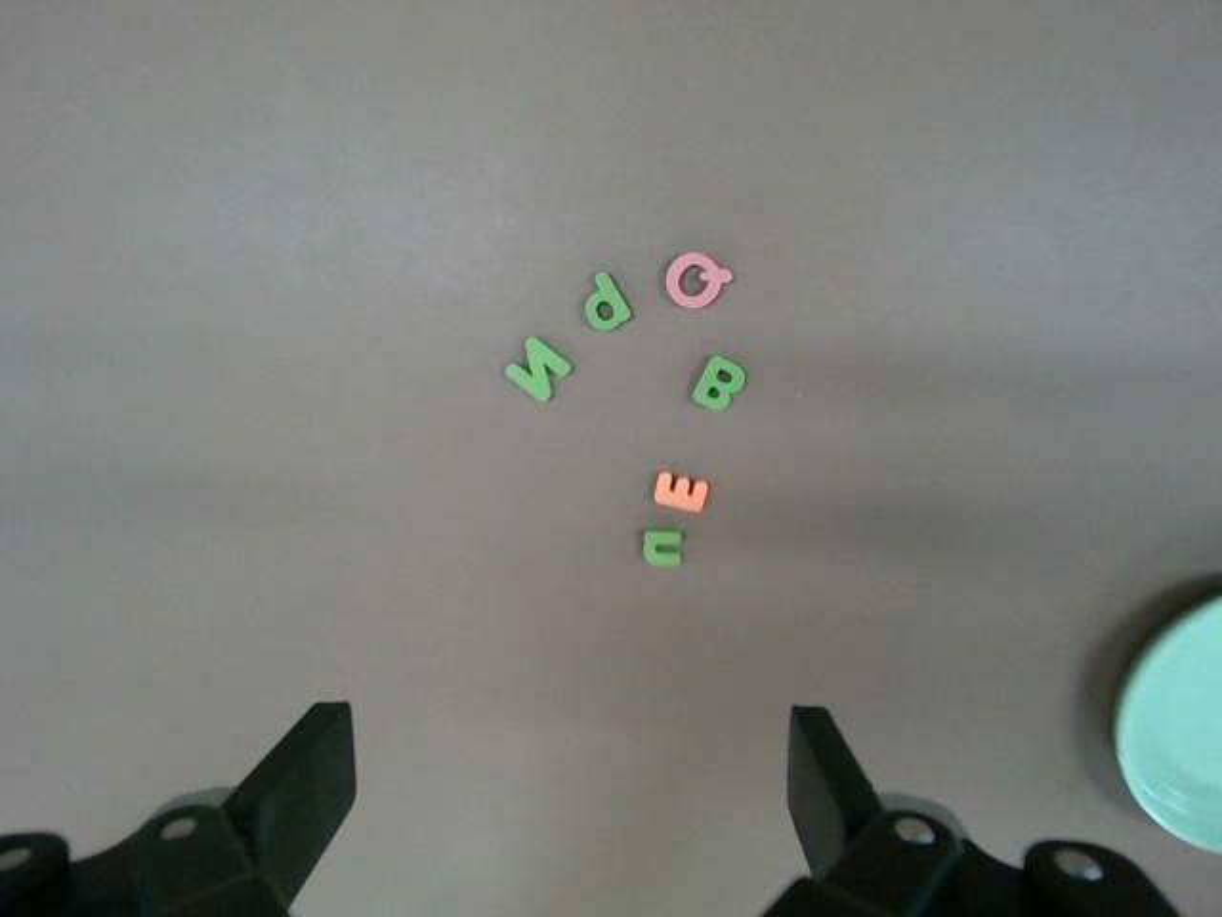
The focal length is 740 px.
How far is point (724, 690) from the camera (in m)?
0.52
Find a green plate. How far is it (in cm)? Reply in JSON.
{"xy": [1169, 707], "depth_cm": 50.0}
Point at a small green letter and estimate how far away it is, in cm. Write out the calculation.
Position in the image: (722, 377)
Edge pixels: (709, 407), (732, 361)
Size in the image = √((732 − 709)² + (407 − 361)²) = 51 px
Actual size ≈ 3.1 cm
Distance = focal length × actual size ÷ size in the image = 740 × 3.1 ÷ 51 = 45.0 cm
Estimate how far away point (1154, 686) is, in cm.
49.7
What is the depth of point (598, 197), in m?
0.44
